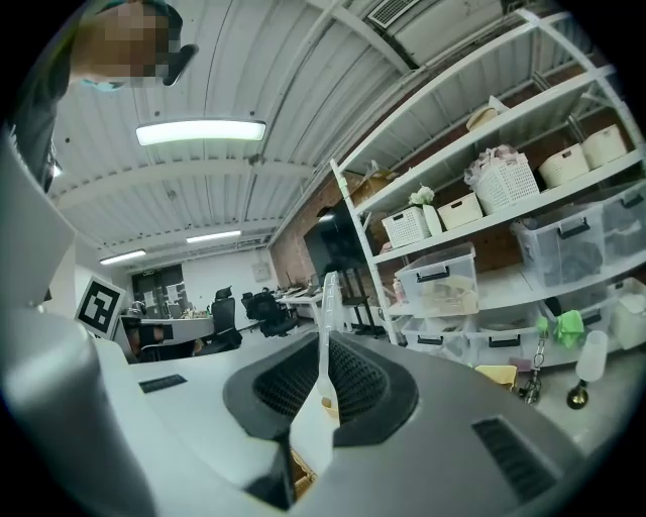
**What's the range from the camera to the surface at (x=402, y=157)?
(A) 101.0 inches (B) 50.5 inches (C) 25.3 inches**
(B) 50.5 inches

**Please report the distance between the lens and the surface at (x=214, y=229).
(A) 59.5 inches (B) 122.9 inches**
(B) 122.9 inches

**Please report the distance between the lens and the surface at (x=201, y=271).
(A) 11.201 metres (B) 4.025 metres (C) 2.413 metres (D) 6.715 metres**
(B) 4.025 metres

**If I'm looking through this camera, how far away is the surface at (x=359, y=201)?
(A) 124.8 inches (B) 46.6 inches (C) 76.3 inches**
(B) 46.6 inches

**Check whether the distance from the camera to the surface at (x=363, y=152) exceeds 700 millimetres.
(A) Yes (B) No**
(A) Yes

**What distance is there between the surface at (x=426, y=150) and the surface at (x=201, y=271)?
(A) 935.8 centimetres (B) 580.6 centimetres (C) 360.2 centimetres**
(B) 580.6 centimetres

